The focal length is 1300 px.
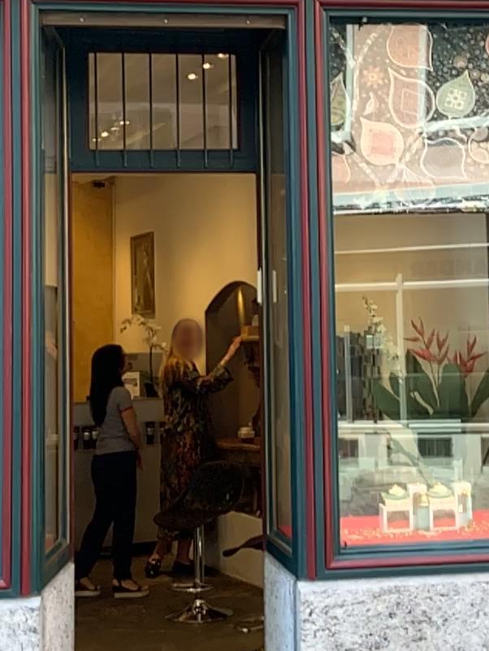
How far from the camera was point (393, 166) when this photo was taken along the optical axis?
191 inches

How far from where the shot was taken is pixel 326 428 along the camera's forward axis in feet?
15.5

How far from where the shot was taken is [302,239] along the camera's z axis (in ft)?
15.4

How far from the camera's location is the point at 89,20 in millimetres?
4686

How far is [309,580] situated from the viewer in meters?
4.72

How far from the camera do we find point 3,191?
4.58 metres

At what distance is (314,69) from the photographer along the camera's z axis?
4.71 metres

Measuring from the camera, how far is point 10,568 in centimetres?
459

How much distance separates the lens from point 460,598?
4.65m
